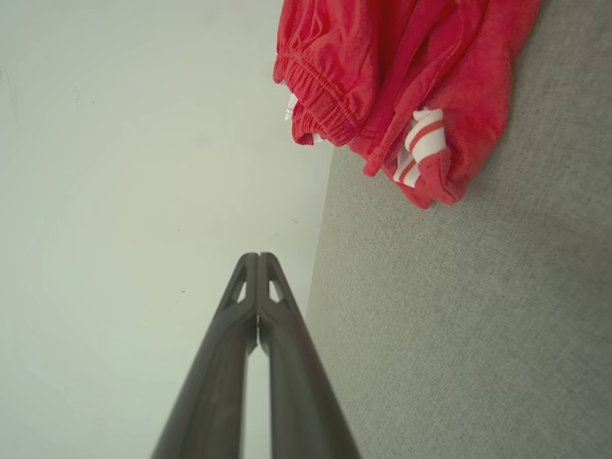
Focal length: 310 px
Euclidean the red shorts located at <403, 82>–the spot at pixel <85, 269>: 69 centimeters.
shallower of the spot at pixel <85, 269> and the spot at pixel <456, 402>: The spot at pixel <456, 402>.
the red shorts located at <403, 82> depth: 16 centimeters.
which farther the spot at pixel <25, 292> or the spot at pixel <6, 394>: The spot at pixel <6, 394>.
measured distance the spot at pixel <25, 292> to the spot at pixel <122, 254>: 25 centimeters.
the spot at pixel <122, 254> distance to camera: 60 centimeters.
